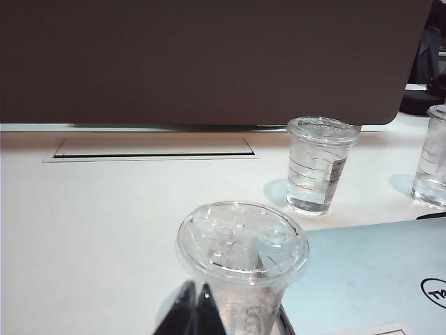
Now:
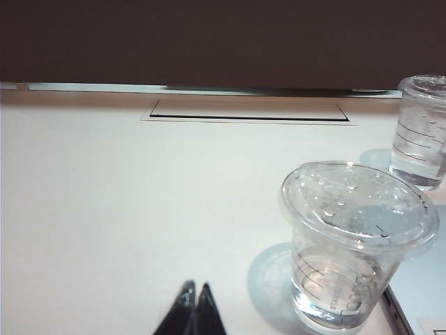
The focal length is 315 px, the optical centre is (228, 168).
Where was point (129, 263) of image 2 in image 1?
[24, 325]
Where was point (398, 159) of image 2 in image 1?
[293, 189]
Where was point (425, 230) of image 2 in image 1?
[298, 258]
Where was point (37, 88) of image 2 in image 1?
out of view
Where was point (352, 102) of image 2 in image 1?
[257, 136]
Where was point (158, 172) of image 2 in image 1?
[60, 218]
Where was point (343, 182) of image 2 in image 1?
[233, 221]
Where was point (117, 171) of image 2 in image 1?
[12, 221]
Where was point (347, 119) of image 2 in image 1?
[252, 153]
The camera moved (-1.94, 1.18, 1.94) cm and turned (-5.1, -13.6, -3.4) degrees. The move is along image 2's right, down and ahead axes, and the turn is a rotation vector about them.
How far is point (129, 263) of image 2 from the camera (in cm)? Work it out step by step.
Match in image 1: (24, 325)
Lens distortion: small
With the camera's turn undone = (24, 325) rotated by (5.1, 13.6, 3.4) degrees = (116, 268)
Parallax in x = 116 - 129 = -13 px
Pixels from centre = 116 - 228 = -112 px
Depth = (focal length * move right - pixels from centre * move ahead) / parallax = (315 * (-1.94) - (-112) * 1.94) / (-13) = (-611.1 - (-217.28)) / (-13) = -393.82 / (-13) = 30.3 cm
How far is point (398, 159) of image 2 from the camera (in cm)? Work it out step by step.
Match in image 1: (293, 189)
Lens distortion: small
With the camera's turn undone = (293, 189) rotated by (5.1, 13.6, 3.4) degrees = (376, 168)
Parallax in x = 376 - 398 = -22 px
Pixels from centre = 376 - 228 = 148 px
Depth = (focal length * move right - pixels from centre * move ahead) / parallax = (315 * (-1.94) - 148 * 1.94) / (-22) = (-611.1 - 287.12) / (-22) = -898.22 / (-22) = 40.8 cm
